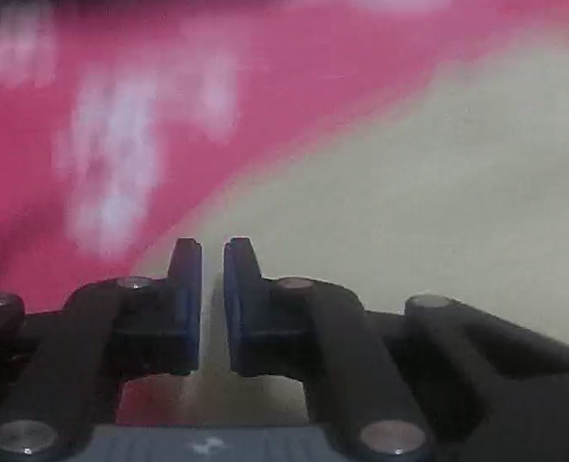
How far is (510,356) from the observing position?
81 millimetres

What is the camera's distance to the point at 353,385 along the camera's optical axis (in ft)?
0.235

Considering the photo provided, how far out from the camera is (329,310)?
0.092m

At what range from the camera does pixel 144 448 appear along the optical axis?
6.0cm

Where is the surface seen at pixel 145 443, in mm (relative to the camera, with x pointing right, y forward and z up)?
(-13, 61, -22)

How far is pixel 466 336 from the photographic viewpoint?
85 mm

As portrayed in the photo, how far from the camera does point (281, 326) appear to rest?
95 mm

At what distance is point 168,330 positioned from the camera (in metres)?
0.091

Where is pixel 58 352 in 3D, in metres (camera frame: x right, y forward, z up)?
(-0.028, 0.076, -0.016)

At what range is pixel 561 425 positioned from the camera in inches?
2.44

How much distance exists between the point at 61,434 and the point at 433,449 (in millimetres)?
38

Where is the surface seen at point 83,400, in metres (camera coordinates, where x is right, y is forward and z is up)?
(-0.022, 0.066, -0.020)

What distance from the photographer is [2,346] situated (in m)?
0.080
